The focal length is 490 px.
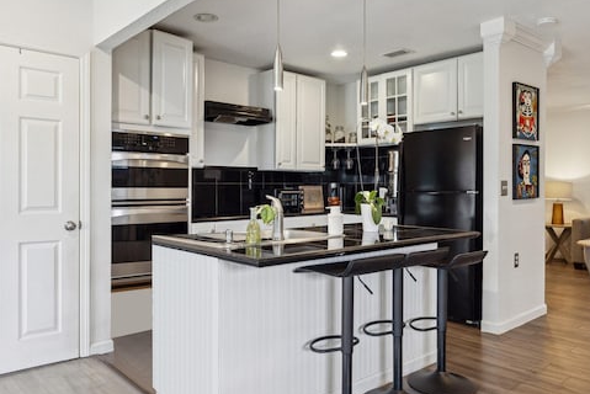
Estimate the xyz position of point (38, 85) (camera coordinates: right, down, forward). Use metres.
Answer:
(-1.65, -0.72, 3.12)

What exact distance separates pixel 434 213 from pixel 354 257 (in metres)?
1.96

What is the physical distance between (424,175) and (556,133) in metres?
5.02

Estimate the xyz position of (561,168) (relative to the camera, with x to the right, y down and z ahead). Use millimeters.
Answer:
(4358, -476, 8116)

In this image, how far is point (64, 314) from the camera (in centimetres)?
325

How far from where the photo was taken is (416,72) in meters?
4.88

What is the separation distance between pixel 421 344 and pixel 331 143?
2.94 metres

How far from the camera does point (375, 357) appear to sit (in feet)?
9.46

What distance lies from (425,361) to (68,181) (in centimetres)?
265

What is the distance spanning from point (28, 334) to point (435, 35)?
378 centimetres

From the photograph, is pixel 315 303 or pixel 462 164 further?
pixel 462 164

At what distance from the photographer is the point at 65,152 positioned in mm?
3234

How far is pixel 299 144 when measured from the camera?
5223 millimetres

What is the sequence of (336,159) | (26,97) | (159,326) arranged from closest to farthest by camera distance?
(159,326) → (26,97) → (336,159)

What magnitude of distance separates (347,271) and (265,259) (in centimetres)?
43

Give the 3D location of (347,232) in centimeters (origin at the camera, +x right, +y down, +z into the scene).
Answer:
(34, 22, 314)

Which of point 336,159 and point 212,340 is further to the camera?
point 336,159

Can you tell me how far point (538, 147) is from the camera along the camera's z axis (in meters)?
4.48

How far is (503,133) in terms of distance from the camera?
398 cm

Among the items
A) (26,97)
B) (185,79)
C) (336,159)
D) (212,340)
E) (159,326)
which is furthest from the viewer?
(336,159)

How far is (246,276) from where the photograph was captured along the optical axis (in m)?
2.23

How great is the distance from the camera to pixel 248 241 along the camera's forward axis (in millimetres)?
2458

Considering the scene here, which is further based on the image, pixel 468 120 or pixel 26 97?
pixel 468 120
